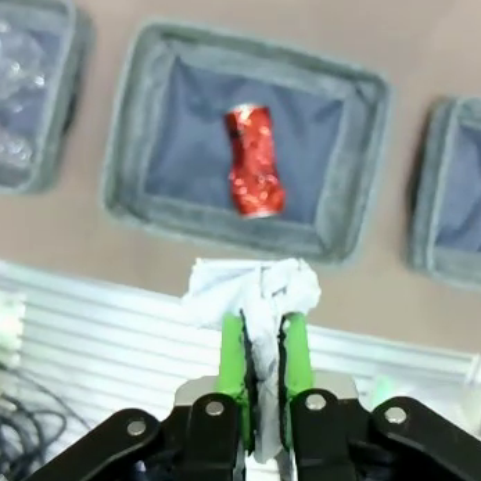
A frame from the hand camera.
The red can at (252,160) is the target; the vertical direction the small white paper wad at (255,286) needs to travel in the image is up.
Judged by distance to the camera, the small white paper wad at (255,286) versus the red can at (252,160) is closer.
